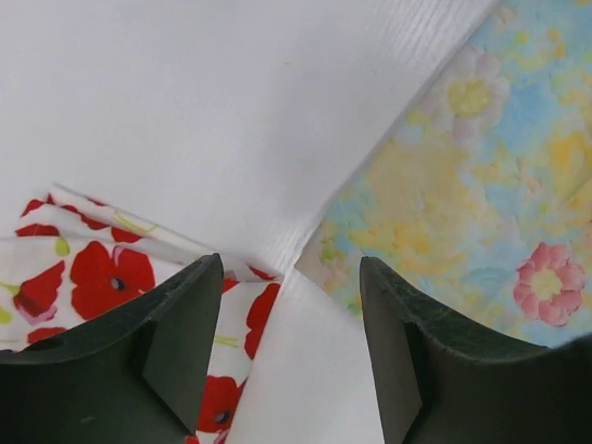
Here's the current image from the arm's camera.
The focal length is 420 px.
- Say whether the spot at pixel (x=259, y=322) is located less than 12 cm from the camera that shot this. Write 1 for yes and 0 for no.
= 0
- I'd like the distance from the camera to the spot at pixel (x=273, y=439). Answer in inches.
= 12.1
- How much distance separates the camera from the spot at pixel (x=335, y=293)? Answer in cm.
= 27.7
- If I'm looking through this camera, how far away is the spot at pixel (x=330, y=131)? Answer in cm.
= 25.7
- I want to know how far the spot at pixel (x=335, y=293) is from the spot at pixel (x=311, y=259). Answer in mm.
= 27
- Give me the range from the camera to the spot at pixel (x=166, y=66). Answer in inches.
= 10.4
